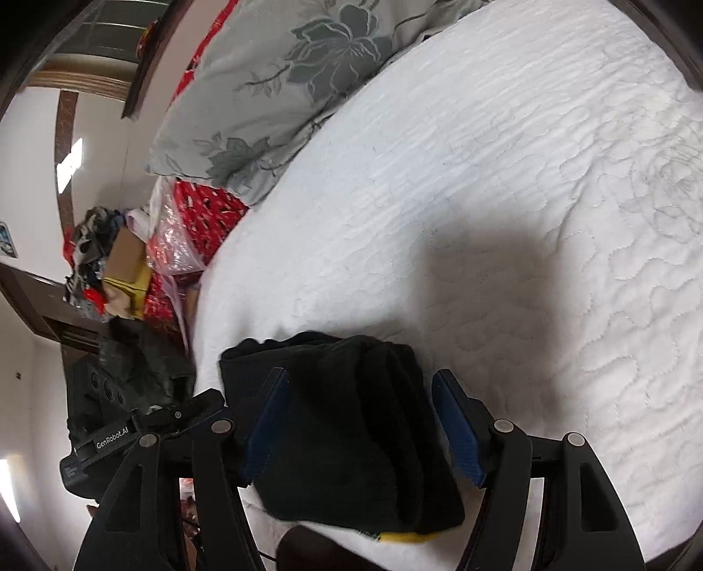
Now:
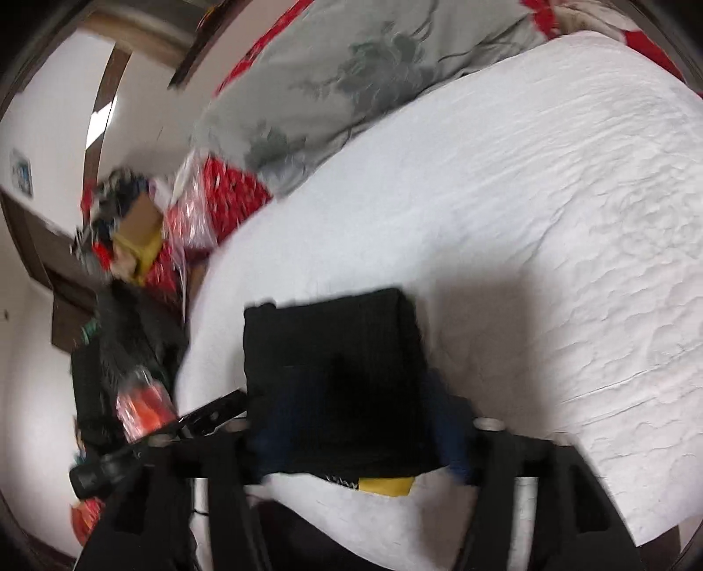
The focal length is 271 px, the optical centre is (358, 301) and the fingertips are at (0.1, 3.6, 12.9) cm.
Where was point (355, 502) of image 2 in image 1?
[378, 548]
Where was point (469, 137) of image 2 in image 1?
[446, 106]
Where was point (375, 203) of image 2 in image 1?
[355, 199]
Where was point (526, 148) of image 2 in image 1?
[518, 109]
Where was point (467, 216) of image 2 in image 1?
[464, 204]
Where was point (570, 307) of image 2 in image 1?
[607, 315]
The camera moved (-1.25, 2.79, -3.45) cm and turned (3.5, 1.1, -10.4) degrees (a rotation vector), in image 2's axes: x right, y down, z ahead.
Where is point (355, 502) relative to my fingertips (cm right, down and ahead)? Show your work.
Match in image 1: (378, 548)
Lens distortion: too large to triangulate
Depth by eye ≈ 16.5 cm
Right of the camera ≈ -0.2 cm
Down from the camera ≈ 15.4 cm
Offset = (right, down, depth) − fingertips = (-0.2, 15.4, 16.5) − (0.1, 3.6, 12.9) = (-0.3, 11.8, 3.6) cm
Between the fingers? no
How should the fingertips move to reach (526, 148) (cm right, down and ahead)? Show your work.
Match in image 1: (518, 109)
Lens distortion: noticeable, but triangulation still works here
Corrected for the turn = (518, 109) rotated by (-3.5, -1.1, 10.4) degrees = (534, 164)
Disparity in y = 164 − 148 = 16 px
Pixels from centre = 164 − 301 = -137 px
Depth = (focal length × move down − pixels from centre × move ahead) / disparity = (271 × 2.79 − (-137) × (-3.45)) / 16 = (756.09 − 472.65) / 16 = 283.44 / 16 = 17.7 cm
Right of the camera ≈ 15.0 cm
Down from the camera ≈ -13.7 cm
Offset = (right, down, depth) − fingertips = (15.0, -13.7, 17.7) − (0.1, 3.6, 12.9) = (14.9, -17.3, 4.8) cm
Between the fingers? no
